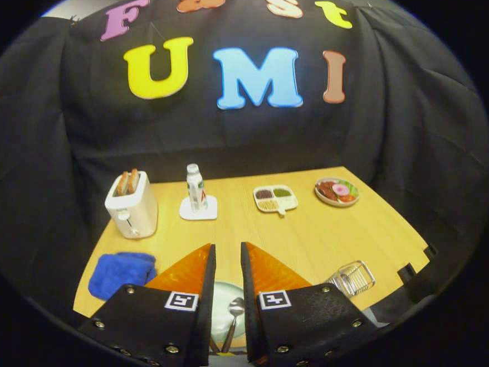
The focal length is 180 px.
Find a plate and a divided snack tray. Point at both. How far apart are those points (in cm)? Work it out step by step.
Plate: at (221, 305), depth ~ 28.7 cm
Divided snack tray: at (275, 199), depth ~ 66.7 cm
Offset across the image ~ 28.3 cm
Depth offset = 66.7 - 28.7 = 38.0 cm
Total distance = sqrt(offset across the image**2 + depth offset**2) = sqrt(28.3**2 + 38.0**2) = 47.4 cm
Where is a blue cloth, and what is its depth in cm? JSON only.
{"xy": [120, 274], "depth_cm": 29.6}
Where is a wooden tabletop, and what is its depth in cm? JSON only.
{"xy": [315, 232], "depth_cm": 49.8}
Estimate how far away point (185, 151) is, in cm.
75.3
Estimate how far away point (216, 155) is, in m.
0.780
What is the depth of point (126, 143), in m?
0.688
